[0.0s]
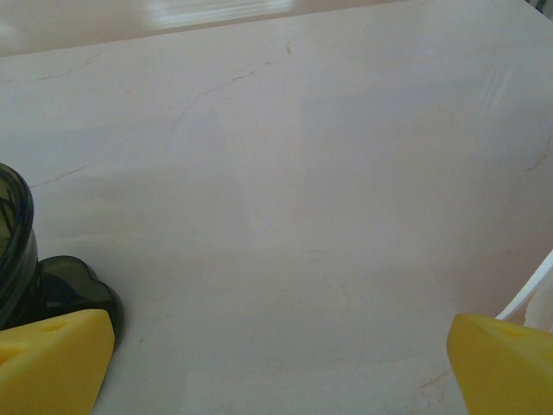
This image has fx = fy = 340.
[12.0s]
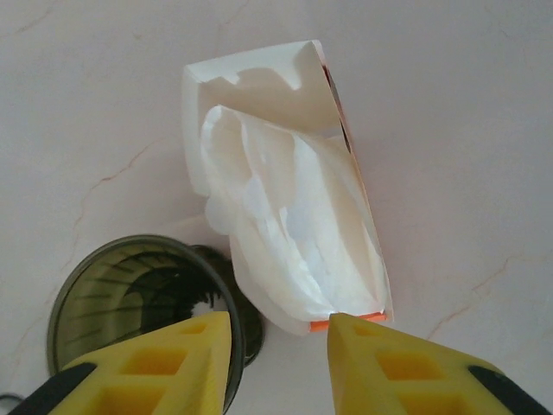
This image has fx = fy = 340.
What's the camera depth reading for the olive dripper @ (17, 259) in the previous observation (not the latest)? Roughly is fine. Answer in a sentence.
Along the camera's viewing axis, the olive dripper @ (17, 259) in the previous observation (not the latest) is 103 mm out.
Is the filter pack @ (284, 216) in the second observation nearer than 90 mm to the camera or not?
no
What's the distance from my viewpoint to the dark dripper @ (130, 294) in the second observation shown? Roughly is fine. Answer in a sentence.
Looking through the camera, the dark dripper @ (130, 294) in the second observation shown is about 201 mm away.
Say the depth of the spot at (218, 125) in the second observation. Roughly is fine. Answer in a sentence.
Along the camera's viewing axis, the spot at (218, 125) in the second observation is 134 mm out.
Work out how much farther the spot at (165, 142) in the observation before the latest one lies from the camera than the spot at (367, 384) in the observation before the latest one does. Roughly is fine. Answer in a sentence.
From the viewpoint, the spot at (165, 142) in the observation before the latest one is farther than the spot at (367, 384) in the observation before the latest one by approximately 119 mm.
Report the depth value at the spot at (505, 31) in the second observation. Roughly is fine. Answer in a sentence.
From the lens, the spot at (505, 31) in the second observation is about 233 mm away.
